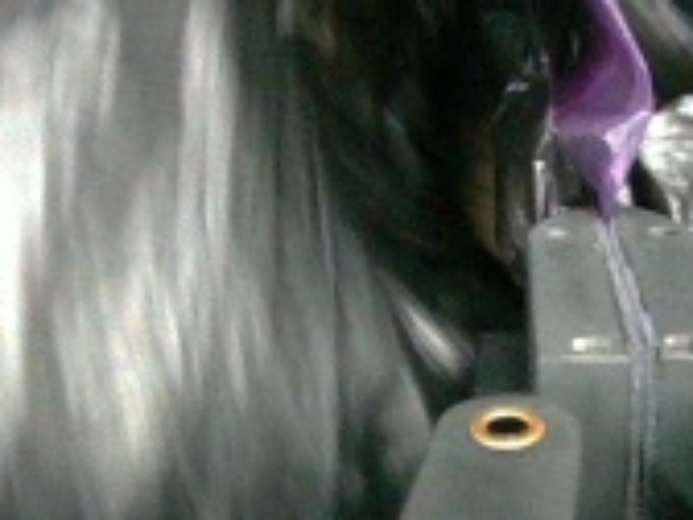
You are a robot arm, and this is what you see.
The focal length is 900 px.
What is the distance between the point at (678,385) and the point at (484,493), measured point to point, in cm? Just the number.
Answer: 2.4
how far is it the point at (459,456) to the point at (653,472)
[cm] Just the number.
Answer: 2.3
Where along the depth axis is the point at (682,509), counting from the camera, in cm? Just the number.
Answer: 8.4
Checking: how far is the point at (653,472) from my camera right now, in cm? Just the number.
Answer: 8.3
Calculate the distance from the point at (653,517) to the point at (682,509). [cm] Just the number.
Answer: 0.3
How far is the point at (459,456) from where the picture was taken, in cm? Just the number.
Answer: 7.3
Is the point at (653,517) nearer than 20 centimetres to the camera or not?
Answer: yes
Quick one: depth of the point at (678,385), in cm? Just the number.
Answer: 8.0
